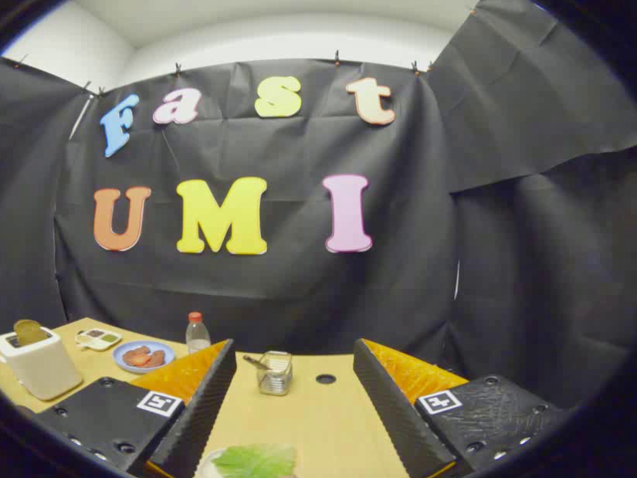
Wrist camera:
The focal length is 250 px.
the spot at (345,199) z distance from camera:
862 mm
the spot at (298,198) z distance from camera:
867 mm
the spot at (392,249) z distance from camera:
876 mm
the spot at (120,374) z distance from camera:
363 mm
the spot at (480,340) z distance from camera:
618 mm
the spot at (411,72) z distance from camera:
857 mm
